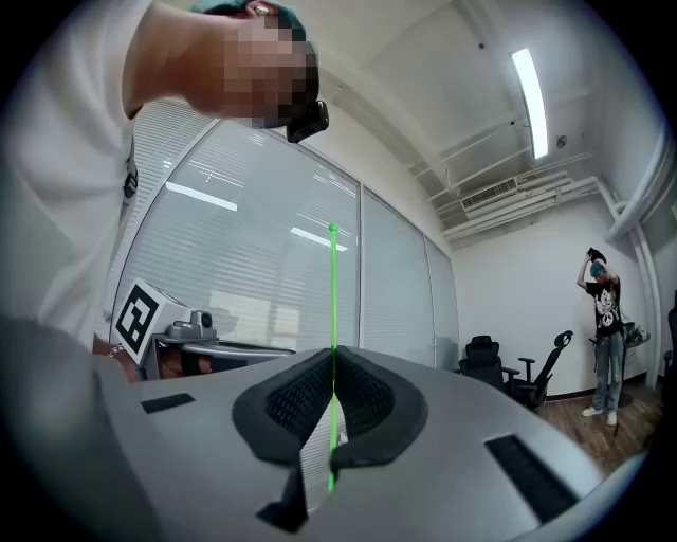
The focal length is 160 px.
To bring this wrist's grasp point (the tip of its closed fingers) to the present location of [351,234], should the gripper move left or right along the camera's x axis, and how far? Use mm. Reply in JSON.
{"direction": "right", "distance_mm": 88}

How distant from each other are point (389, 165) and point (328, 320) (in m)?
1.918

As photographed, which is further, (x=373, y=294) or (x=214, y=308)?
(x=373, y=294)

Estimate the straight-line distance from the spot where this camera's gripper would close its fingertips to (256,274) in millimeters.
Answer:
593

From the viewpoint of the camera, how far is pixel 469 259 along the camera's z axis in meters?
2.246

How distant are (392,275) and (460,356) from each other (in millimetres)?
2080

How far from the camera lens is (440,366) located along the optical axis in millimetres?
1390

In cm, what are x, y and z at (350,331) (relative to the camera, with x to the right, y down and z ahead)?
(6.2, 33.5, 80.6)

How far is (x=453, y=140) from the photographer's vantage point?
1.436m

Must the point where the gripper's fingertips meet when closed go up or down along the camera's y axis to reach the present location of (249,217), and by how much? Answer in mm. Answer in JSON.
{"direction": "up", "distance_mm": 275}

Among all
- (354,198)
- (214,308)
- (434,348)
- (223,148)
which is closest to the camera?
(214,308)

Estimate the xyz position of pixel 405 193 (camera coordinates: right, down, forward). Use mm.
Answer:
(811, -910, 1759)

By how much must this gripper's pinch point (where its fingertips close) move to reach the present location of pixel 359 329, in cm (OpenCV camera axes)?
(11.7, 28.2, 72.7)

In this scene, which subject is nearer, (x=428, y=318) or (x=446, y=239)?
(x=428, y=318)

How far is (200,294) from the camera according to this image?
1.508 ft

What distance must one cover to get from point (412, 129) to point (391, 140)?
0.987 ft

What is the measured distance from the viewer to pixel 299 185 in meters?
0.841

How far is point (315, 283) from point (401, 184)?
1.723 meters

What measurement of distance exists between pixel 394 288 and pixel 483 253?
221.6 cm

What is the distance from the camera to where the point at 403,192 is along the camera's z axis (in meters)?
1.722

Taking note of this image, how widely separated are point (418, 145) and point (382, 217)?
139.0cm

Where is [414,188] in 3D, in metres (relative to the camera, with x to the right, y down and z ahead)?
(1.071, -1.127, 2.021)

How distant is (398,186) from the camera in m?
1.675

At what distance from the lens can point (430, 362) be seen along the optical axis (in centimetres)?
125.7

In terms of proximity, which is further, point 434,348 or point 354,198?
point 434,348

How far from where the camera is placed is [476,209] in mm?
1820

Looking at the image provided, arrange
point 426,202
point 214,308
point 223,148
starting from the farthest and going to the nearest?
point 426,202, point 223,148, point 214,308
